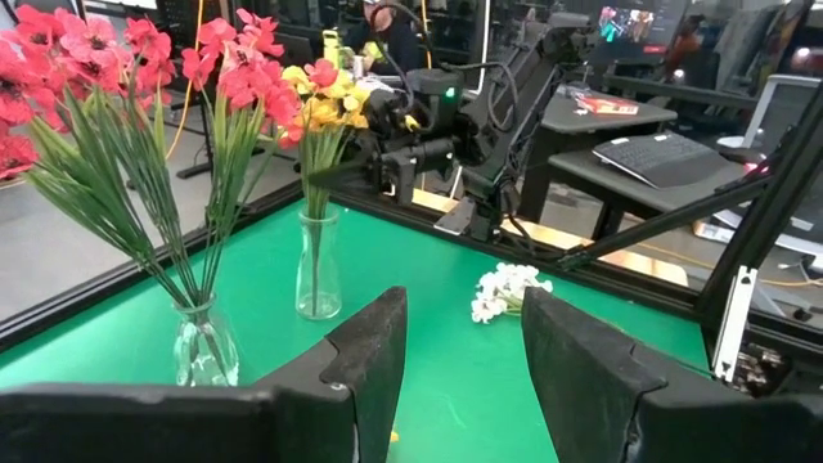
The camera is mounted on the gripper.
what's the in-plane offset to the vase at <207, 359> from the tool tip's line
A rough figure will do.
left 213mm and down 195mm
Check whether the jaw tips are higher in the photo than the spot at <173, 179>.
no
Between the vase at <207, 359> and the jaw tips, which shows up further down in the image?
the vase at <207, 359>
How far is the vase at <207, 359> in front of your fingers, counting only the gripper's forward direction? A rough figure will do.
about 241mm
